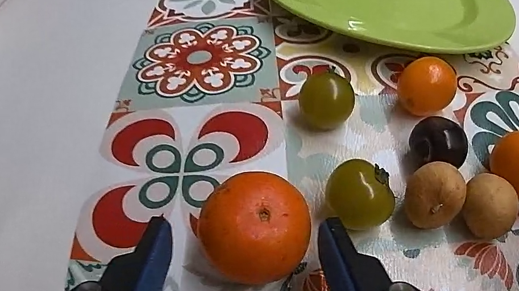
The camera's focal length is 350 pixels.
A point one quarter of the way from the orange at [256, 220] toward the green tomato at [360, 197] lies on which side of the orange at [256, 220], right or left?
Right

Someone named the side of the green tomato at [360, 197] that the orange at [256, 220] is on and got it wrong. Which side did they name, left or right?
Right

